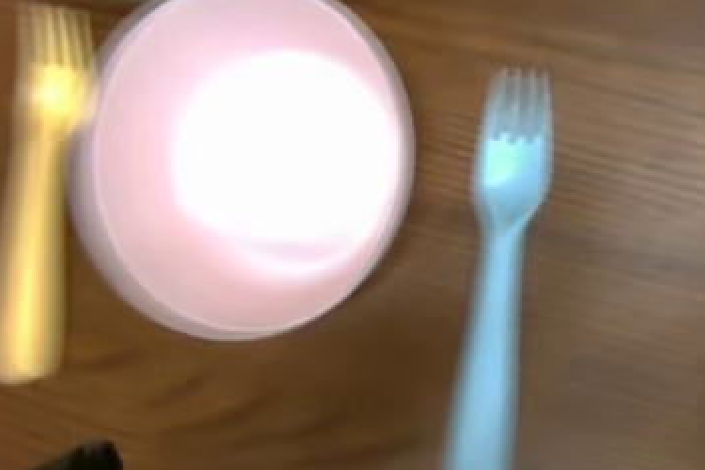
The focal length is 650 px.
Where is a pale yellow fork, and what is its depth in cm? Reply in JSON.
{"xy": [24, 325], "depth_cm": 28.2}
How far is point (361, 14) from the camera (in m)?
0.254
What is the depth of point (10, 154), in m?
0.285
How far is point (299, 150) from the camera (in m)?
0.255
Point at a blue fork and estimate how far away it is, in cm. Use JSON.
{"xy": [514, 146], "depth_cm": 24.0}
